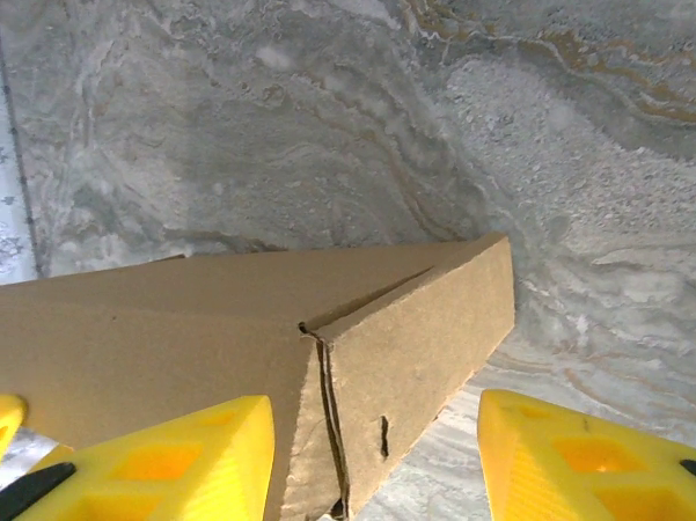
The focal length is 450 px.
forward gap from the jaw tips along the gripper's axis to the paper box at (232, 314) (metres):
0.041
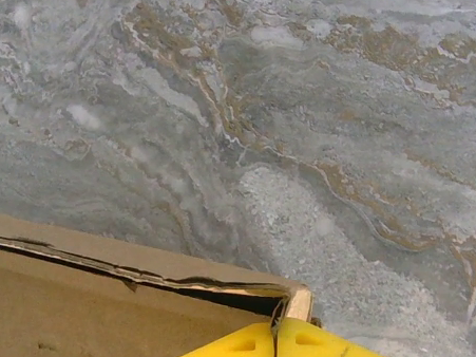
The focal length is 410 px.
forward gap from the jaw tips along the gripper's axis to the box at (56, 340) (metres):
0.014
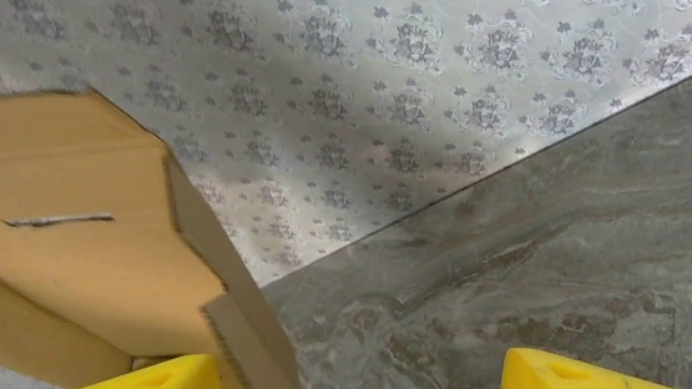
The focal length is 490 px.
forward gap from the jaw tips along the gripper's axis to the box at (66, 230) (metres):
0.162
